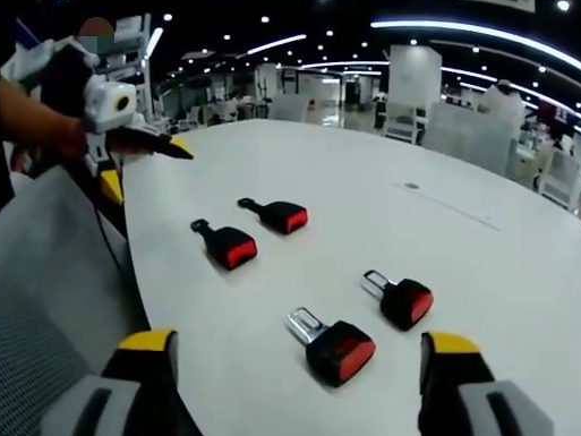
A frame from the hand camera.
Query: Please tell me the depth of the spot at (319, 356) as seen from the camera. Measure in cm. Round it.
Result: about 17 centimetres
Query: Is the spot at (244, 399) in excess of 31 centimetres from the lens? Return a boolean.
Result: false
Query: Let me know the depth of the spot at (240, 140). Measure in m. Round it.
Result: about 1.04 metres
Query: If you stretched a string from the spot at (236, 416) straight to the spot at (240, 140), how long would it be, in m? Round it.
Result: about 1.05 metres
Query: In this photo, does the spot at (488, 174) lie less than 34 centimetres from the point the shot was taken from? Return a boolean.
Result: false
